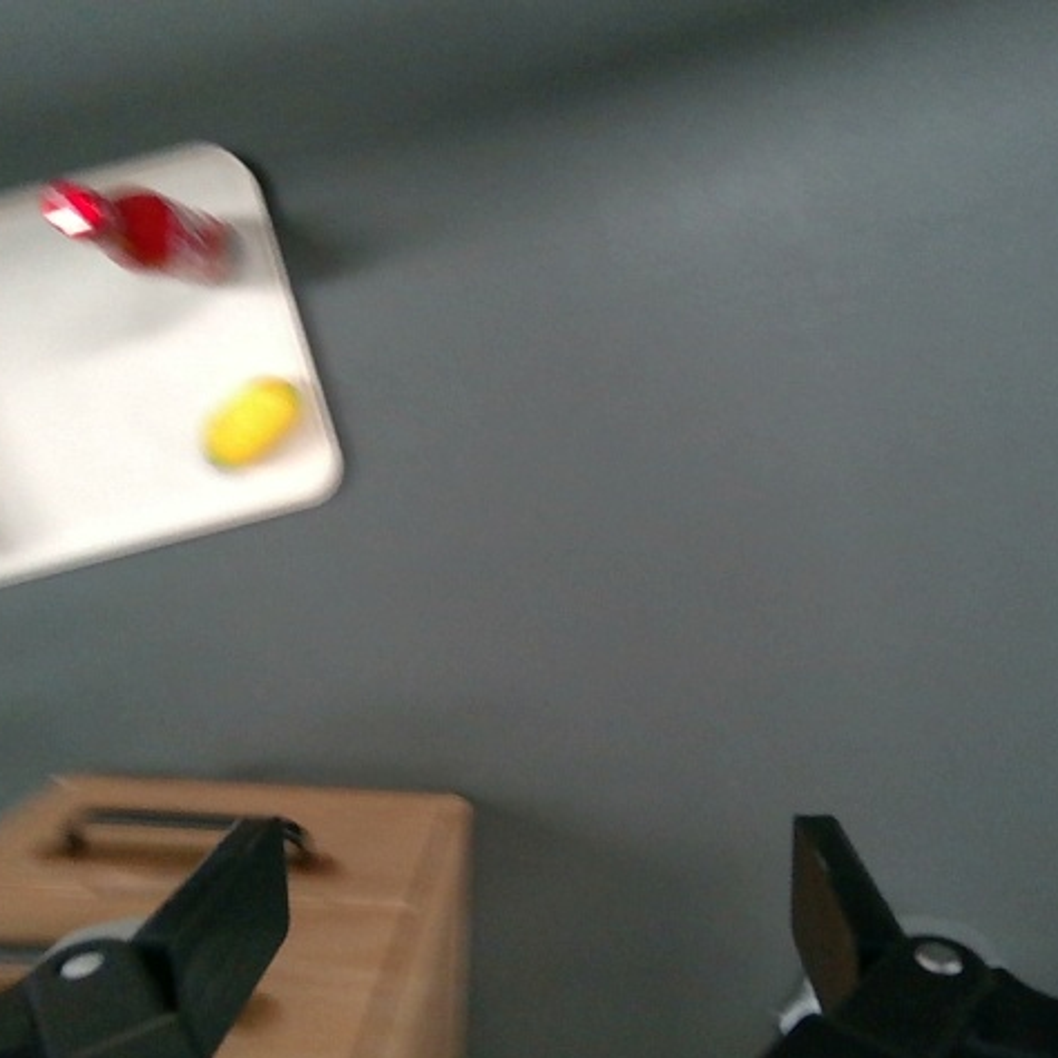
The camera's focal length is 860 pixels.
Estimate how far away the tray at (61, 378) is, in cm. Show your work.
Physical size ≈ 27.1 cm
Edge pixels: (23, 191), (117, 553)
Size in pixels = √((117 − 23)² + (553 − 191)²) = 374 px
Distance from the camera = focal length × physical size ÷ size in pixels = 860 × 27.1 ÷ 374 = 62.3 cm
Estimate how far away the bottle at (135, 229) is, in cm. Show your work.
Physical size ≈ 4.6 cm
Edge pixels: (129, 266), (143, 191)
Size in pixels = √((143 − 129)² + (266 − 191)²) = 76 px
Distance from the camera = focal length × physical size ÷ size in pixels = 860 × 4.6 ÷ 76 = 52.1 cm
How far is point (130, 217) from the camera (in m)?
0.506
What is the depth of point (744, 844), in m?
0.730
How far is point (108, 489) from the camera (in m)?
0.653
